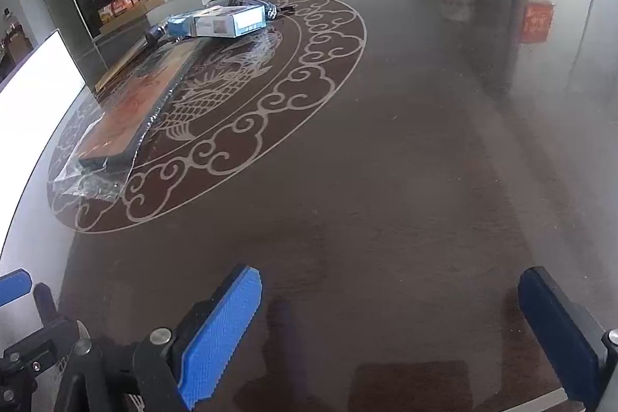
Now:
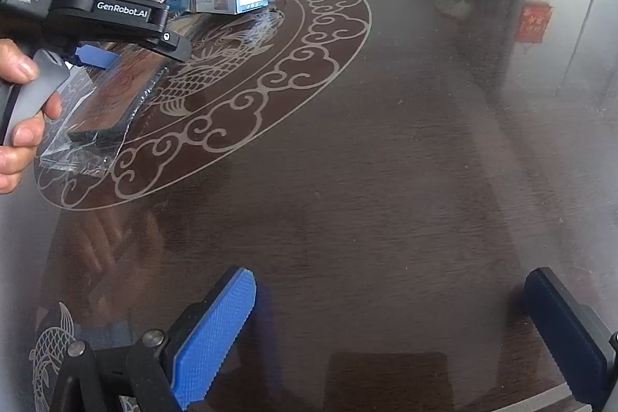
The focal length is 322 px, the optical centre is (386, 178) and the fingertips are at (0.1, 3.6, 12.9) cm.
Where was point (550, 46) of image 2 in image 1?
[554, 47]
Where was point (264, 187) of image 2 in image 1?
[267, 208]
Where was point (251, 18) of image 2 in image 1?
[250, 40]
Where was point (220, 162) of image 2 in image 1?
[225, 184]
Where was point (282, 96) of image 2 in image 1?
[282, 117]
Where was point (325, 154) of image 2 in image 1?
[324, 175]
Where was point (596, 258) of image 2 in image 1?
[604, 257]
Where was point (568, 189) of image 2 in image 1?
[577, 190]
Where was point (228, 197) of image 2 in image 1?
[234, 217]
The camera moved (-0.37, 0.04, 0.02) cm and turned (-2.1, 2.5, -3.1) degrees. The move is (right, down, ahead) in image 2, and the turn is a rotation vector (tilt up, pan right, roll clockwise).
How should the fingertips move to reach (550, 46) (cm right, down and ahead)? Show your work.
In image 1: (554, 47)
Lens distortion: too large to triangulate
Depth by eye ≈ 21.3 cm
Right of the camera ≈ 12.8 cm
Down from the camera ≈ -10.3 cm
From the fingertips = (right, down, depth) - fingertips = (12.8, -10.3, 21.3) - (0.1, 3.6, 12.9) = (12.7, -13.9, 8.4) cm
Is that point where the fingertips would close? no
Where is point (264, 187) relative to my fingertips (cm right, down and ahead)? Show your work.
In image 1: (267, 208)
Lens distortion: too large to triangulate
Depth by eye ≈ 13.6 cm
Right of the camera ≈ -5.4 cm
Down from the camera ≈ 0.4 cm
From the fingertips = (right, down, depth) - fingertips = (-5.4, 0.4, 13.6) - (0.1, 3.6, 12.9) = (-5.5, -3.2, 0.7) cm
Is that point where the fingertips would close? no
